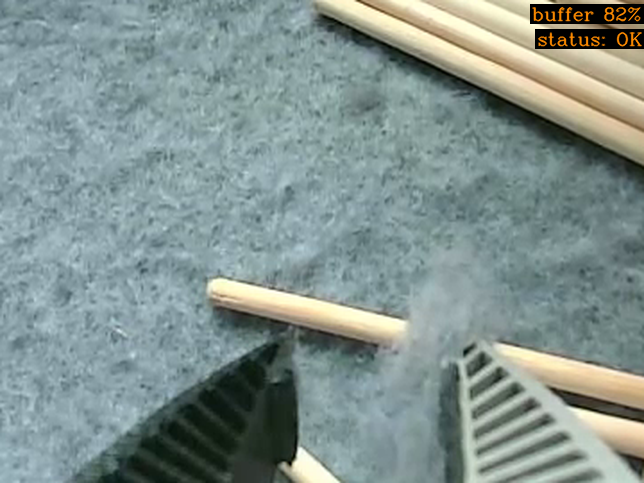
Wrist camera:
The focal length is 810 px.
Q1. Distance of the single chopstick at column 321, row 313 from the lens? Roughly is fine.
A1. 16 cm

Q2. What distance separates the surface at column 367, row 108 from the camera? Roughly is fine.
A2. 18 cm

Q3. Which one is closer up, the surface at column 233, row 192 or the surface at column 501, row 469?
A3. the surface at column 501, row 469

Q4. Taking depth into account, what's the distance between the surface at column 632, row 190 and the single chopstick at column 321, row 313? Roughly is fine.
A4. 7 cm

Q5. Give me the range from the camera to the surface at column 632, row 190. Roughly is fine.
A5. 16 cm

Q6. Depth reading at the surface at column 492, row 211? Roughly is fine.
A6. 16 cm

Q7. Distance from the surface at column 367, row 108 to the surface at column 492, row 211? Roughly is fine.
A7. 4 cm

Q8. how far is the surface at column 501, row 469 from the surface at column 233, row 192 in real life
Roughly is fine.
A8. 10 cm

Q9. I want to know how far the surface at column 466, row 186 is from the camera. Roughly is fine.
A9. 17 cm

